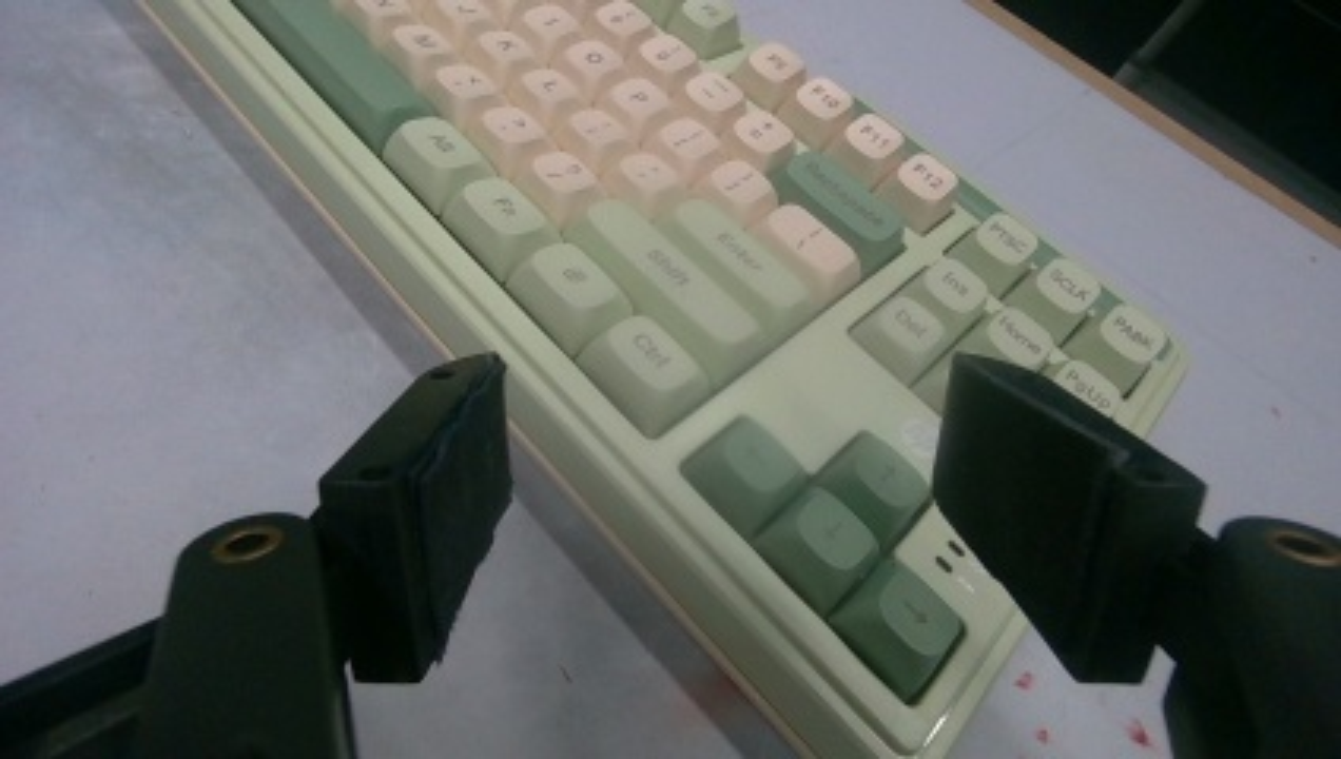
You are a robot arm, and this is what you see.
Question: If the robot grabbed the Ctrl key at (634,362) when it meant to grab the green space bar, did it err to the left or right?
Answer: Right.

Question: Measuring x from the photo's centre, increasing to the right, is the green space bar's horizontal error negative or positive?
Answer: Negative.

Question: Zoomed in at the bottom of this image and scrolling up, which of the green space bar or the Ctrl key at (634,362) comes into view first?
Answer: The Ctrl key.

